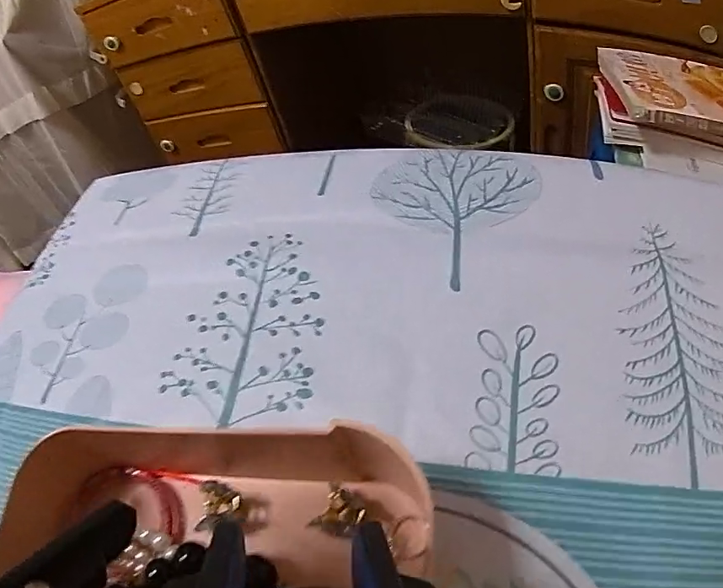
(1) depth from camera for point <10, 520>
(Unit: m)
Solution: 0.166
(2) How far from the camera would you say point <121, 132> is (m)?
Solution: 1.135
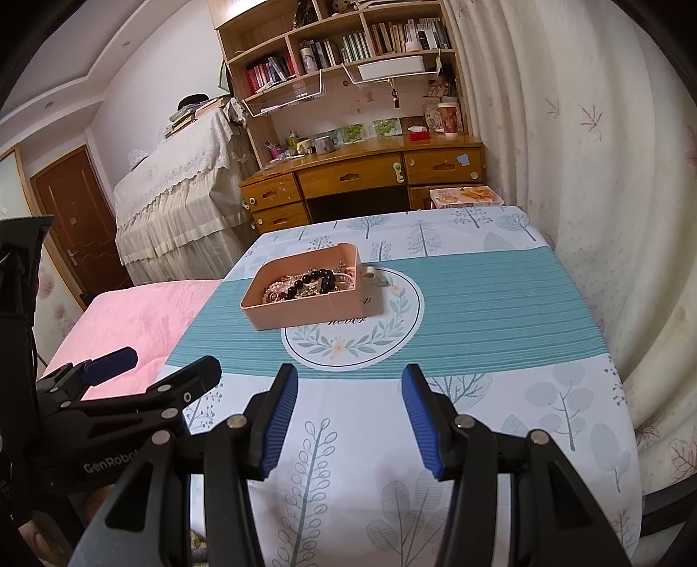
(3) depth from camera for point <469, 387>
(Unit: m)
Solution: 0.241
(4) How far from the camera would you say point <179, 247> is (m)?
Solution: 1.456
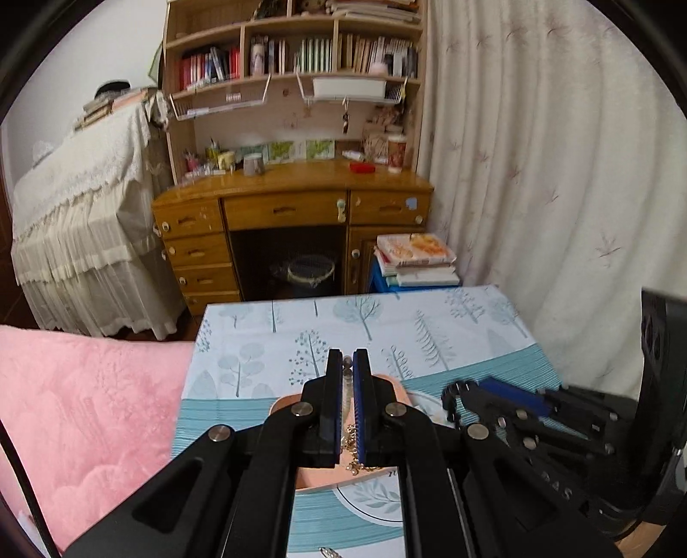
(5) depth from camera for point <421, 169>
(Unit: m)
Solution: 1.080
(6) How far from the camera would you say point <466, 442> is (m)?
Solution: 0.061
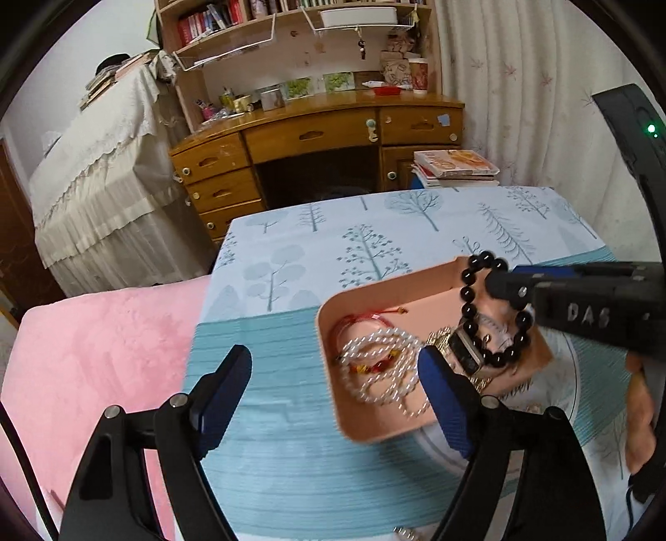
(7) depth from camera for point <425, 458>
(Unit: m)
Solution: 0.158
(8) How far from the camera would you say point <176, 235> is (m)?
Solution: 1.028
